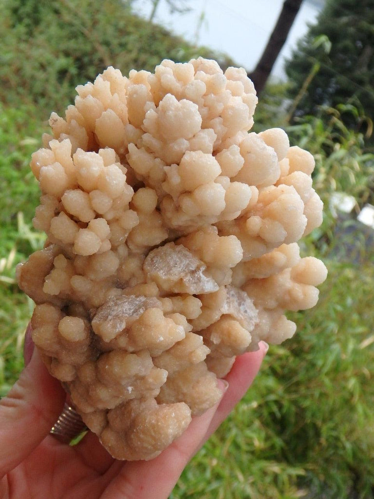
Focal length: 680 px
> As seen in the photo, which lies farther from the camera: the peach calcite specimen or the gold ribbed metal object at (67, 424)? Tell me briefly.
That's the gold ribbed metal object.
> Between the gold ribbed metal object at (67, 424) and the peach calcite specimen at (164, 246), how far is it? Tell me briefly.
Around 98mm, point to point.
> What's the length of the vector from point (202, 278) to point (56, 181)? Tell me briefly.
I'd say 56mm.
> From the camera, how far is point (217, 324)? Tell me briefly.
It's roughly 240mm from the lens.
